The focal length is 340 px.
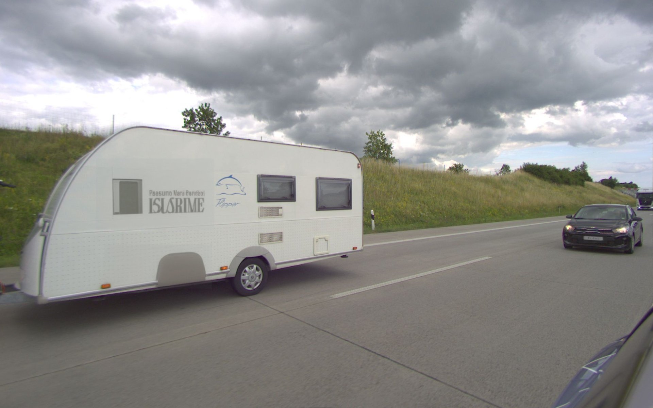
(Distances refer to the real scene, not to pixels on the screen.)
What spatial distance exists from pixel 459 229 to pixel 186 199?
633 inches

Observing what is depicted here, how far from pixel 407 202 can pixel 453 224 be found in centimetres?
687

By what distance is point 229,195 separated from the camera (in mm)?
5217

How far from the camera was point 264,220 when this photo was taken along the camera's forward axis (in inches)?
219

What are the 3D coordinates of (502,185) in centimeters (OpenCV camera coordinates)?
(2816, -226, 5276)

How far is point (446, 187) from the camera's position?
36878mm

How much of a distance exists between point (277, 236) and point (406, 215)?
66.9 ft

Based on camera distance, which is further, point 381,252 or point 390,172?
point 390,172

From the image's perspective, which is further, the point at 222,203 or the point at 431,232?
the point at 431,232

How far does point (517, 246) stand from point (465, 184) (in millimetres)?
33804

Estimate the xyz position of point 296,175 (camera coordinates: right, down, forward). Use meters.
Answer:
(-0.45, -0.42, 5.92)

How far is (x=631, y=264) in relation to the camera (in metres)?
8.07

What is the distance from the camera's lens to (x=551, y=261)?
27.2 ft

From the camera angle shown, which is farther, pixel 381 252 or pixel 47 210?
pixel 381 252

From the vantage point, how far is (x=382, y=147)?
45.8 m

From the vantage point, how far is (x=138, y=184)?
4.29m

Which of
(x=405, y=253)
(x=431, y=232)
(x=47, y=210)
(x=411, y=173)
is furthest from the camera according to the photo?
(x=411, y=173)

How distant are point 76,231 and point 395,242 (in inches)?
392

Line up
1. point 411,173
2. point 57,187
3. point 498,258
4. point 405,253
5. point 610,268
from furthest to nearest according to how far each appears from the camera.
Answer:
1. point 411,173
2. point 405,253
3. point 498,258
4. point 610,268
5. point 57,187

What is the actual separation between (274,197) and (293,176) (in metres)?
0.51

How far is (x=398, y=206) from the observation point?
82.1ft

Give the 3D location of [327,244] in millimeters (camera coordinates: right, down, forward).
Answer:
(96, 823, 6445)

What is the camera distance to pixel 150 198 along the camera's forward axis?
4.43 metres
